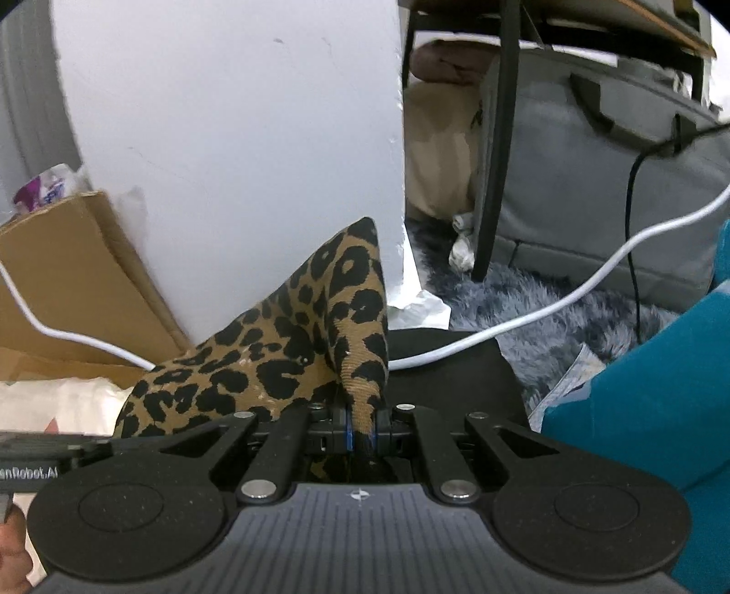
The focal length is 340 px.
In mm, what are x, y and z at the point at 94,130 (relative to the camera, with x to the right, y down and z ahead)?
(-179, -120, 151)

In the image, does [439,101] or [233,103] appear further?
[439,101]

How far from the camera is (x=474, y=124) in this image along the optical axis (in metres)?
0.371

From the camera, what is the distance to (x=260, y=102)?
0.519ft

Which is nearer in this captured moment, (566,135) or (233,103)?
(233,103)

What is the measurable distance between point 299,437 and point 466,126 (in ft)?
1.409

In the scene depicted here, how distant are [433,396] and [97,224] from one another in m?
0.266

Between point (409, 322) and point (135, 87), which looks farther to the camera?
point (409, 322)

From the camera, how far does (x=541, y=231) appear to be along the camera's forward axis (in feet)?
1.195

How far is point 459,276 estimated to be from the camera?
1.324 feet

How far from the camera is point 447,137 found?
393mm

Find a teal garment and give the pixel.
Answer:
[662,389]

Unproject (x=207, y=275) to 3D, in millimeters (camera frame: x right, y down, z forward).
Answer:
(-115, -25, 238)

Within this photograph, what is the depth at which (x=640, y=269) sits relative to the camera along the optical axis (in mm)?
315

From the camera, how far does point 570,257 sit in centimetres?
36.1

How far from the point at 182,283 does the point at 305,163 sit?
0.452 feet

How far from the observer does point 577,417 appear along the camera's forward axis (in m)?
0.156

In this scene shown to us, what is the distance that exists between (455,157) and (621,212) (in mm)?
224
